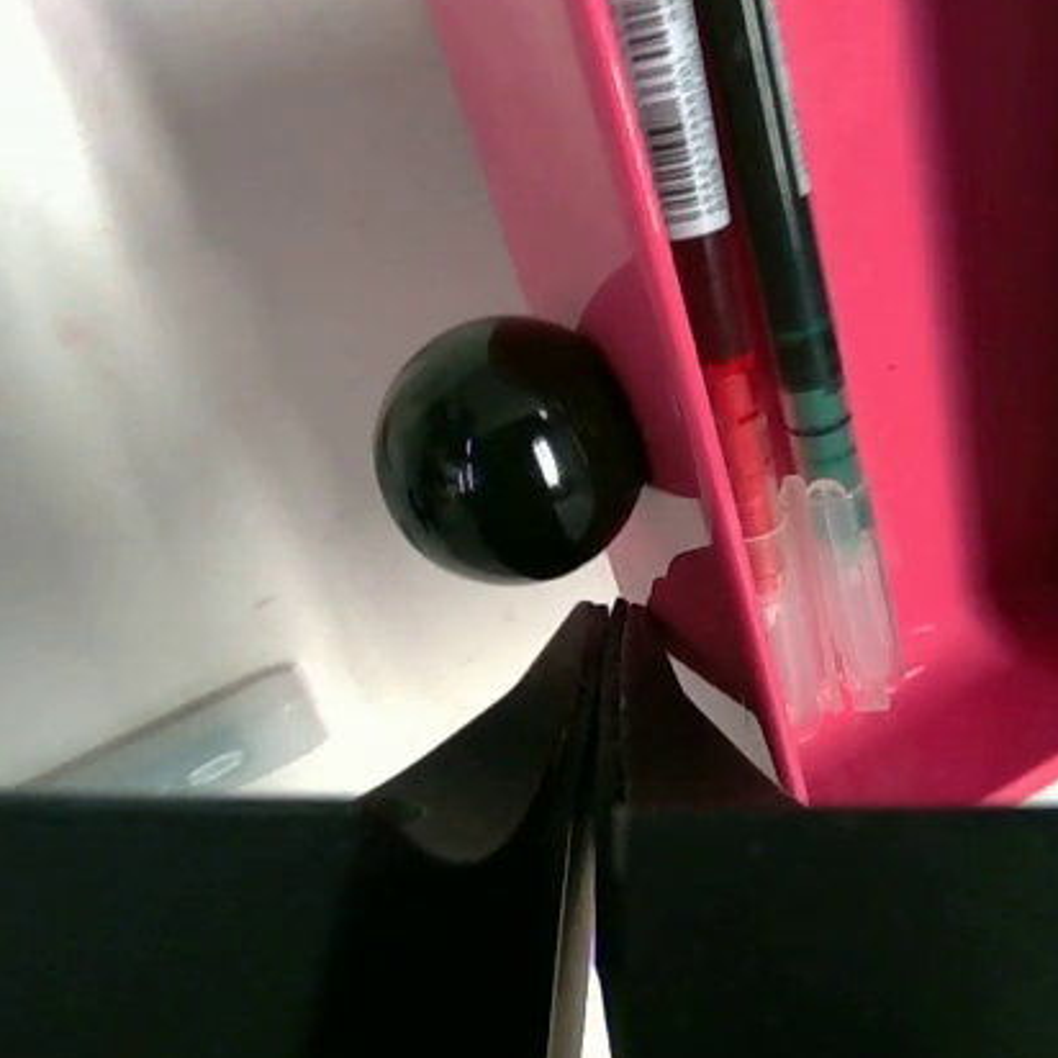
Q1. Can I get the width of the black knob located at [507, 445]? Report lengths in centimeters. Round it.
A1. 3cm.

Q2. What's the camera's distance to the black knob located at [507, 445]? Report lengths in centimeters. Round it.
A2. 11cm.

